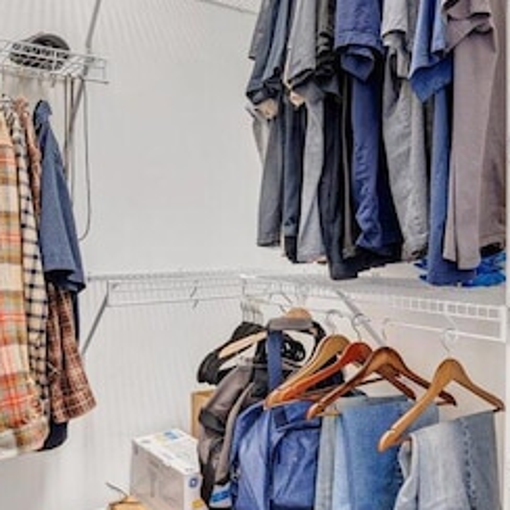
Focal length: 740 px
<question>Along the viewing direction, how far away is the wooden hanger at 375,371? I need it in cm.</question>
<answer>roughly 166.4 centimeters</answer>
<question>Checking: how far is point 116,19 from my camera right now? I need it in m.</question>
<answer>roughly 2.210 meters</answer>
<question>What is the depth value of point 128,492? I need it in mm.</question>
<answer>roughly 2214 millimeters</answer>
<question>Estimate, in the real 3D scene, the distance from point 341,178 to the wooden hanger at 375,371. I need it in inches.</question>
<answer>roughly 17.4 inches</answer>
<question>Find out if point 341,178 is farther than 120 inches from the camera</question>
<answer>no</answer>
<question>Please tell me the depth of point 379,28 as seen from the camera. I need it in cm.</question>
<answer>roughly 147.8 centimeters</answer>
